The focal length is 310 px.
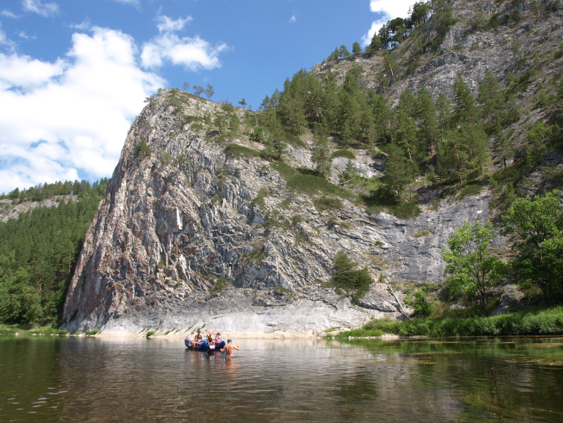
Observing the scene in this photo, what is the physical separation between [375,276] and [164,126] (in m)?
57.4

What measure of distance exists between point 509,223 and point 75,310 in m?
77.0

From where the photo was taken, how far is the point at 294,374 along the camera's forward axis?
15.8 meters

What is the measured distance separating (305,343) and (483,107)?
6676 cm

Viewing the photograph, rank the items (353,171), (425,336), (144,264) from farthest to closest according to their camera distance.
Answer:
1. (353,171)
2. (144,264)
3. (425,336)

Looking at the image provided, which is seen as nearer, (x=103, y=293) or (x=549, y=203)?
(x=549, y=203)

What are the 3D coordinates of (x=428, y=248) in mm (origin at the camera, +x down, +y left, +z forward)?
(5998, -23582, 50094)

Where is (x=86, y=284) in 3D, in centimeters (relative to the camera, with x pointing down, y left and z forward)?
(1465, 3934, 6266)

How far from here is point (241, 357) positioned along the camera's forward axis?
24.4 metres

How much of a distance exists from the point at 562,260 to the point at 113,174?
3285 inches

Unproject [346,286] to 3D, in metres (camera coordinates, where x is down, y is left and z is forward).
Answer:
(11.15, -9.67, 46.41)

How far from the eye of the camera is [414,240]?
5225cm

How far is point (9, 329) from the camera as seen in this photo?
224ft

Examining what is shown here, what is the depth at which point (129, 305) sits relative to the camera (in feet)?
175

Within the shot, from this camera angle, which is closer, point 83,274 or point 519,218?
point 519,218

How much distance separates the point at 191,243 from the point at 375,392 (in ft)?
158

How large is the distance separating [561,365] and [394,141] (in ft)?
223

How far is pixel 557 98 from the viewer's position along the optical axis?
58.3 metres

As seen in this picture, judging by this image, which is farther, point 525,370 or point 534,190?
point 534,190

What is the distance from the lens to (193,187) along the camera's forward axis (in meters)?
61.4

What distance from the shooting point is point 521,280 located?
102 feet

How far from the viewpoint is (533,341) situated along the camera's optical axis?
22.2 m

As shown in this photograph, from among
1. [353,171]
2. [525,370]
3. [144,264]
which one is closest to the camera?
[525,370]
